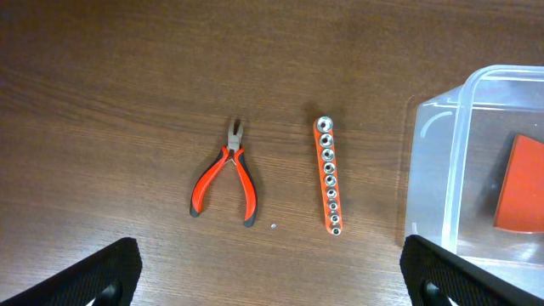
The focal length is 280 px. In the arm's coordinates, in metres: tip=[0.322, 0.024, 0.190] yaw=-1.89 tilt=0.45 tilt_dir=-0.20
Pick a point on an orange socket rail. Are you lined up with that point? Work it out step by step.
Orange socket rail: pixel (324, 137)
Spot straight below the gripper: (282, 184)
Error right in the image ≈ 0.040 m
Error up in the image ≈ 0.050 m
Image right, in the arm's axes = (cos(yaw), sin(yaw)) = (cos(-1.89), sin(-1.89)) = (-0.314, -0.949)
Image up, in the arm's axes = (-sin(yaw), cos(yaw)) = (0.949, -0.314)
Move = error right · image right + error up · image up = 0.040 · (-0.314, -0.949) + 0.050 · (0.949, -0.314) = (0.035, -0.054) m
Target = tip + move = (0.322, 0.024) + (0.035, -0.054) = (0.357, -0.030) m
Length of the move = √(0.035² + (-0.054)²) = 0.064 m
Lined up (within 0.02 m)? 0.064 ≥ 0.02, so no
